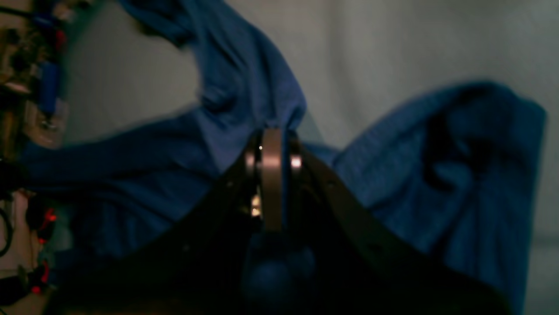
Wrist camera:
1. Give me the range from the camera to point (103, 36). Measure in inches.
17.8 inches.
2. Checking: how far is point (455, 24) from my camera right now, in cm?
13.8 centimetres.
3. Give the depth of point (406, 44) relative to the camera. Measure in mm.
152 millimetres.
